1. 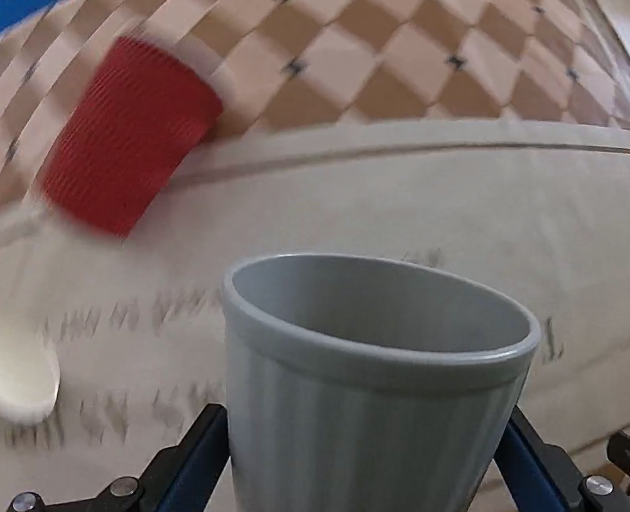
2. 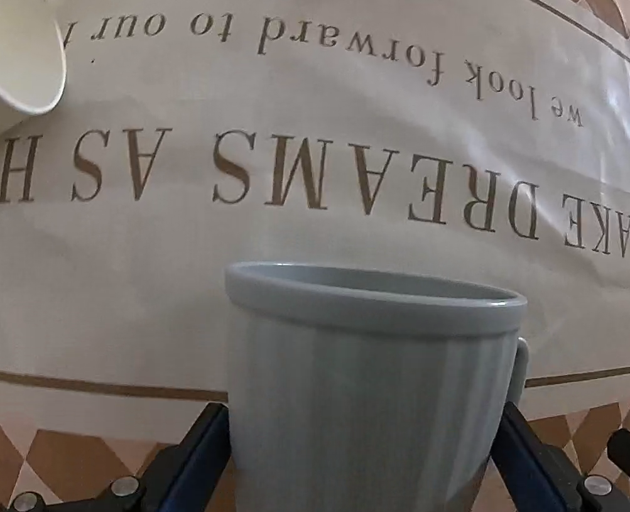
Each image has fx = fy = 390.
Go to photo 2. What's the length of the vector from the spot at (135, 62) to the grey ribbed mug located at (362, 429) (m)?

0.157

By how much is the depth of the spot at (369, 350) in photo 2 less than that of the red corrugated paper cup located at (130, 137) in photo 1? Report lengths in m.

0.109

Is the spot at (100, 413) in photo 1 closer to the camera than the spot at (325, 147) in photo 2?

no

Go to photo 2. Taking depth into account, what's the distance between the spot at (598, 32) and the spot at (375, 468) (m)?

0.293

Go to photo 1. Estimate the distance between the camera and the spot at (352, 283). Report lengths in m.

0.143

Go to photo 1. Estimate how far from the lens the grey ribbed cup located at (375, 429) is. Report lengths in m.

0.072

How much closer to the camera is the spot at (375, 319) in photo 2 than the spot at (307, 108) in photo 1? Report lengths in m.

0.184

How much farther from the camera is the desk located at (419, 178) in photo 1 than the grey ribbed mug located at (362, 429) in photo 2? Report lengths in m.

0.174

